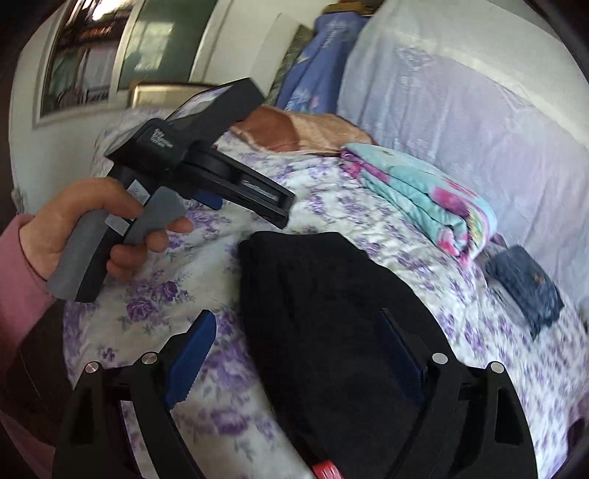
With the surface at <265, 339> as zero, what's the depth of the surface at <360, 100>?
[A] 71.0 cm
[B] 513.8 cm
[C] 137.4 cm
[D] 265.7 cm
[A]
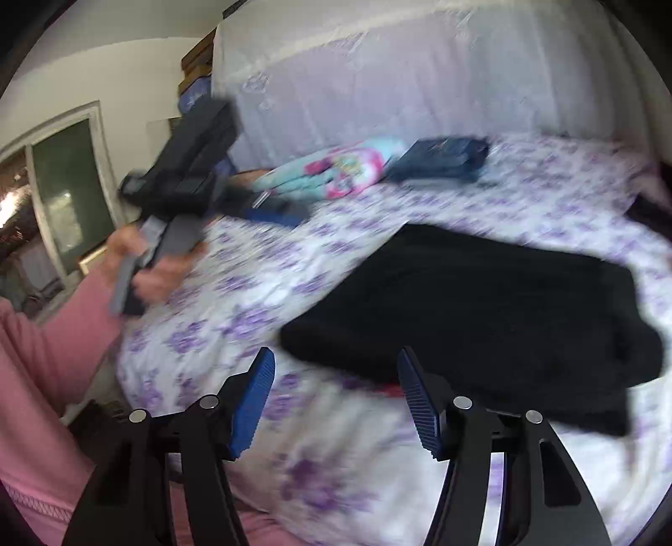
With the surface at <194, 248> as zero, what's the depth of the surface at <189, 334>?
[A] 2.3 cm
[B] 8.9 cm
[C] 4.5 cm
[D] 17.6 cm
[C]
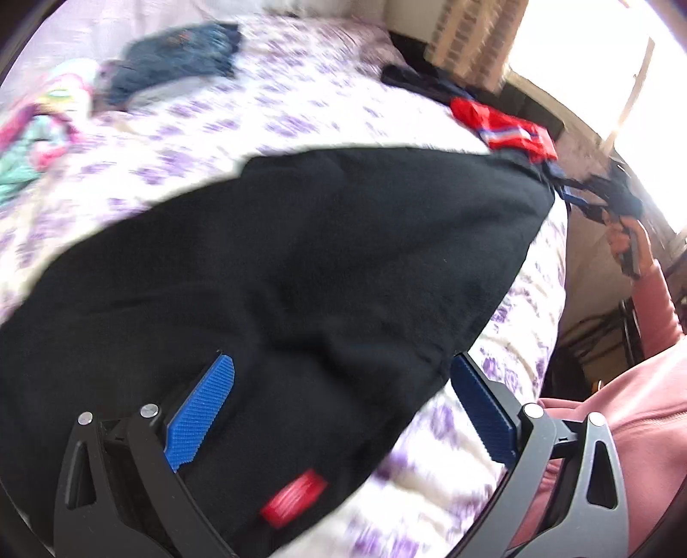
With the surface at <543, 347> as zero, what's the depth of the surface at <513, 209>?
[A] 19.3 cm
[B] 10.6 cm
[B]
